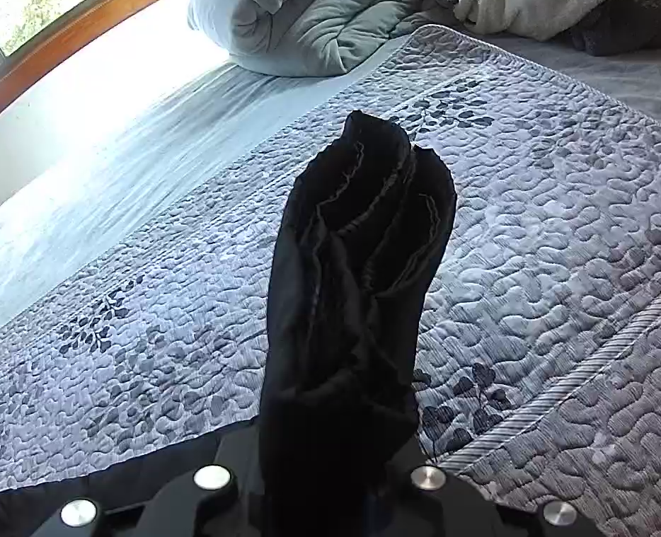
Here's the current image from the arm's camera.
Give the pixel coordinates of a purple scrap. No purple scrap in view
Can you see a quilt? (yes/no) Yes
